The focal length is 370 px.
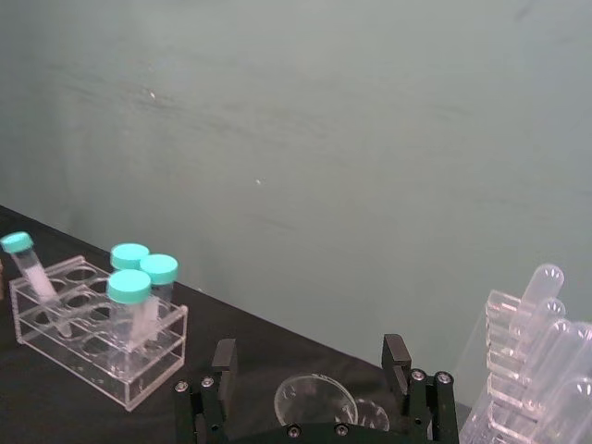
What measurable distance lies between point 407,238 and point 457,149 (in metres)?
0.199

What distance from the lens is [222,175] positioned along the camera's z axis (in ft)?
2.895

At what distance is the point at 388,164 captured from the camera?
0.718 metres

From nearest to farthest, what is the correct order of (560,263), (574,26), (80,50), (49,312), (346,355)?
1. (49,312)
2. (346,355)
3. (574,26)
4. (560,263)
5. (80,50)

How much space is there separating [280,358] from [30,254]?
0.924 ft

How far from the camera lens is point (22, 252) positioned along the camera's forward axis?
33.7 centimetres

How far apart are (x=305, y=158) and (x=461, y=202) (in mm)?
322

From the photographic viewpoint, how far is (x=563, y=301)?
0.667 metres

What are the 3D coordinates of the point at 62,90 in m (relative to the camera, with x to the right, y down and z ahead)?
(-0.643, -0.369, 0.999)

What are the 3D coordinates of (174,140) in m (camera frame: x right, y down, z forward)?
(-0.299, -0.207, 0.905)

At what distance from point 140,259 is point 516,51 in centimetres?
63.9

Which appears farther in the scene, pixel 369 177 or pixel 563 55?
pixel 369 177

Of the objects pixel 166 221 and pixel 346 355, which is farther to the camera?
pixel 166 221

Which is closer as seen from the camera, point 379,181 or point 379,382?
point 379,382

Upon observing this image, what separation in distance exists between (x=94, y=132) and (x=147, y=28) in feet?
1.105

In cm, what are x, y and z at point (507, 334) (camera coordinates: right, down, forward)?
(13.8, 7.2, 23.4)

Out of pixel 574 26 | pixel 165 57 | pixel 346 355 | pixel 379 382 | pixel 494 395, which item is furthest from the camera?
pixel 165 57

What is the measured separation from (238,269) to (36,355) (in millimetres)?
602

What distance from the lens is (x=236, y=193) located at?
0.883 metres

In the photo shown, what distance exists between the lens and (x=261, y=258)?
916 mm

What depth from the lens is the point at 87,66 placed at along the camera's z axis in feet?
3.080

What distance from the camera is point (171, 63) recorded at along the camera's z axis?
0.840m

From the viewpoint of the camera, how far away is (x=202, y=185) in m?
0.915
